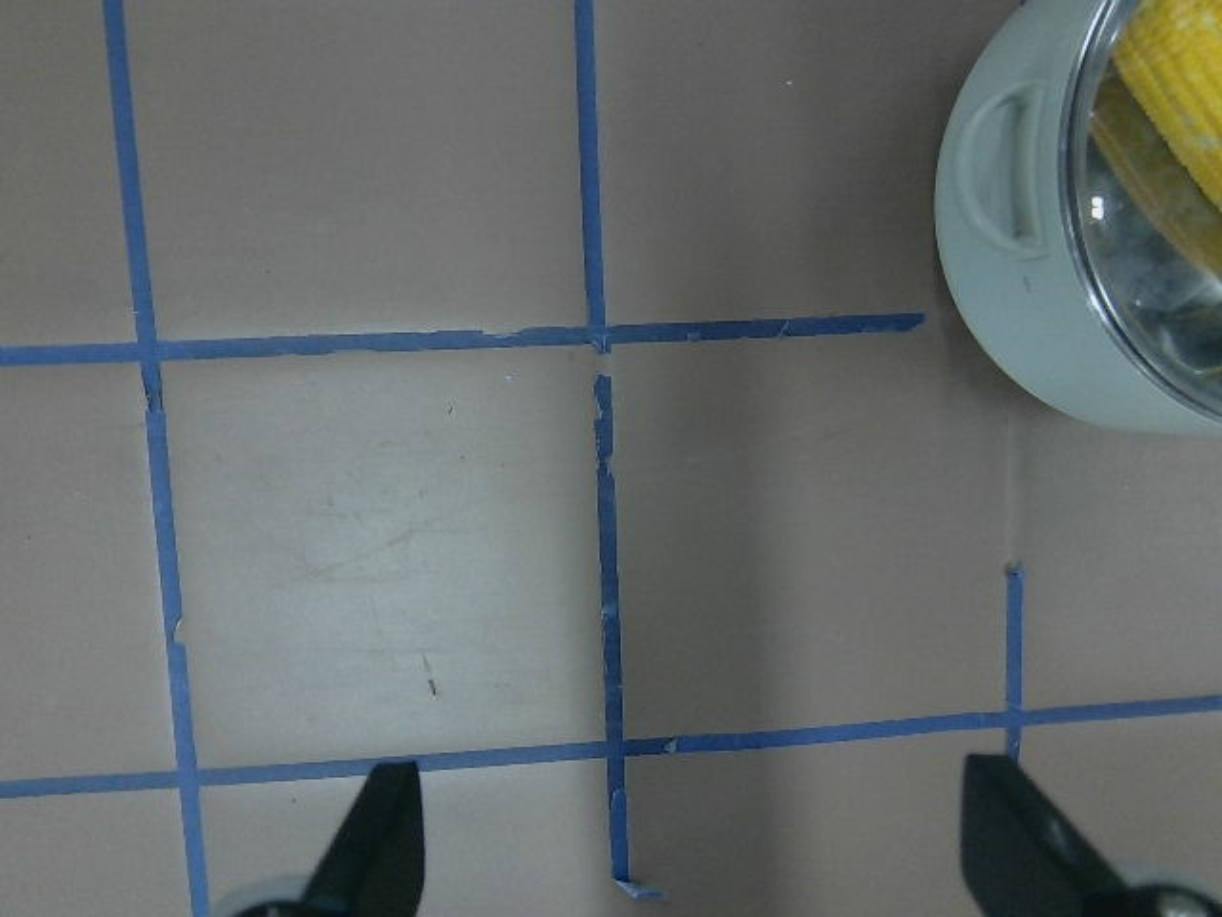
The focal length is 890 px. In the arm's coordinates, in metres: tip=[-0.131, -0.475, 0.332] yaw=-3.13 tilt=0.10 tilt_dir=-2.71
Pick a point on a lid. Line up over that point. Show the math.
Lid: at (1142, 148)
Spot straight below the gripper: (589, 521)
Offset right in the image ≈ 0.286 m
Offset up in the image ≈ 0.191 m
Image right, in the arm's axes = (cos(yaw), sin(yaw)) = (cos(-3.13), sin(-3.13)) = (-1.000, -0.012)
Image up, in the arm's axes = (-sin(yaw), cos(yaw)) = (0.012, -1.000)
Move = offset right · image right + offset up · image up = 0.286 · (-1.000, -0.012) + 0.191 · (0.012, -1.000) = (-0.284, -0.194) m
New position = tip + move = (-0.131, -0.475) + (-0.284, -0.194) = (-0.415, -0.669) m
Length of the move = √((-0.284)² + (-0.194)²) = 0.344 m
Lined up before the move (within 0.02 m)? 0.344 ≥ 0.02, so no
